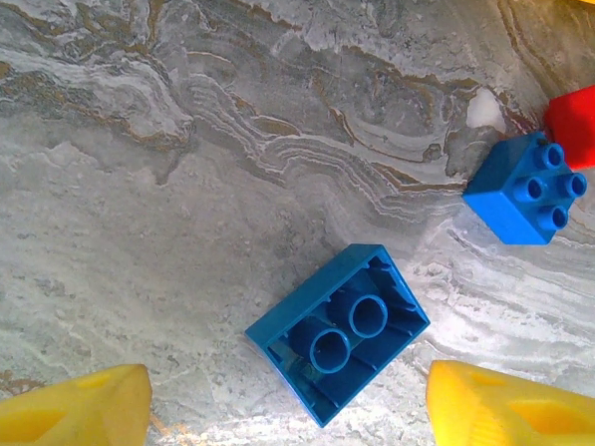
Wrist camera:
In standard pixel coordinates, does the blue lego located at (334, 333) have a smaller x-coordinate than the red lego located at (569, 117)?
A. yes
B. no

A. yes

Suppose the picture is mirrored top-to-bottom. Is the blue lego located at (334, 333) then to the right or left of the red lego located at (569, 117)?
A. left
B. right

A. left

